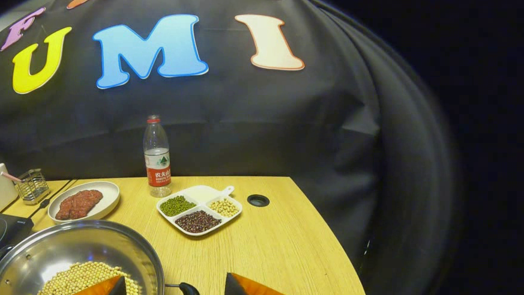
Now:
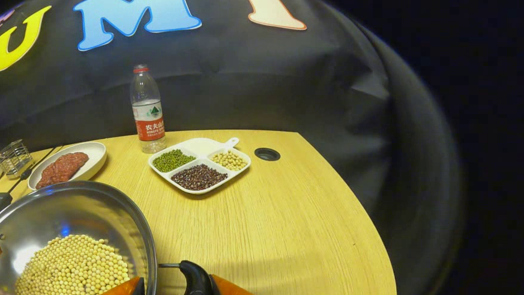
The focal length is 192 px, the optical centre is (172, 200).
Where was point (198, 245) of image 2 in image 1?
[194, 275]
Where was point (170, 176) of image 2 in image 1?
[174, 220]
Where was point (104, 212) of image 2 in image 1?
[121, 245]
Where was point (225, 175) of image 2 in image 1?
[219, 221]
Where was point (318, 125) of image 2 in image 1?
[308, 168]
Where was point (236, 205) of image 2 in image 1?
[226, 245]
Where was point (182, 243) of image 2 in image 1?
[181, 273]
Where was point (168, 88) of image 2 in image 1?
[175, 135]
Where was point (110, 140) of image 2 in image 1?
[121, 181]
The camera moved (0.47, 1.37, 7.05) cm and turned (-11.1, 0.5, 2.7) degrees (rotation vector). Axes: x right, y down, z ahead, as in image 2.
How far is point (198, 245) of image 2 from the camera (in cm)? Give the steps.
In image 1: (194, 275)
Lens distortion: too large to triangulate
Estimated depth ≈ 22.0 cm
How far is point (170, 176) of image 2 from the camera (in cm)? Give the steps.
In image 1: (174, 220)
Lens distortion: small
Without the rotation = (174, 220) rotated by (11.1, -0.5, -2.7) degrees = (172, 183)
Disparity in y = 183 - 176 = 7 px, too small to triangulate
Estimated depth ≈ 31.1 cm
